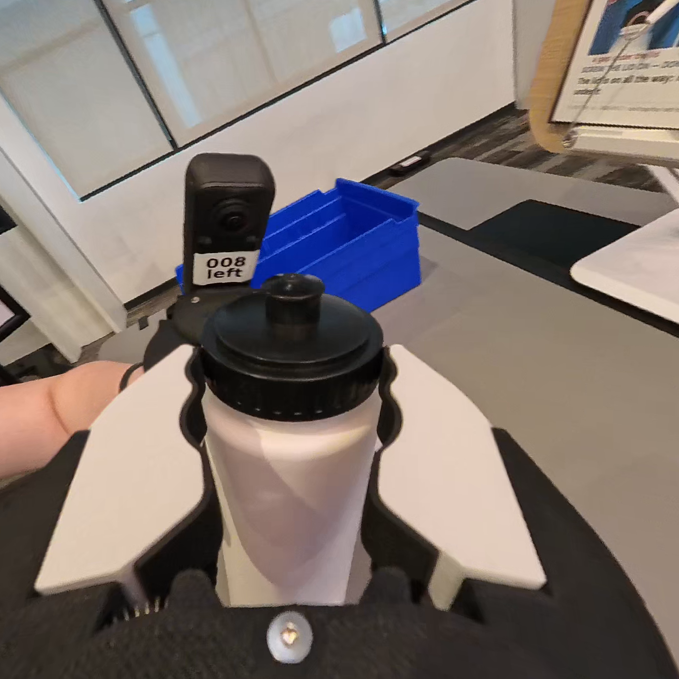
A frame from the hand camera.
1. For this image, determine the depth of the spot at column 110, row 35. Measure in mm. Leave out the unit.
2174
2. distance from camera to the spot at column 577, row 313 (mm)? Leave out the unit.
389
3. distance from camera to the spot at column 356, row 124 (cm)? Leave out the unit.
288.6
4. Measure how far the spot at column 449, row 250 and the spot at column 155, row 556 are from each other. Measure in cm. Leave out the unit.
53.6
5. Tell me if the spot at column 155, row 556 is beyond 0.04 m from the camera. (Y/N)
Y.
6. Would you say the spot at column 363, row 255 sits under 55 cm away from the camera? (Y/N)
Y.
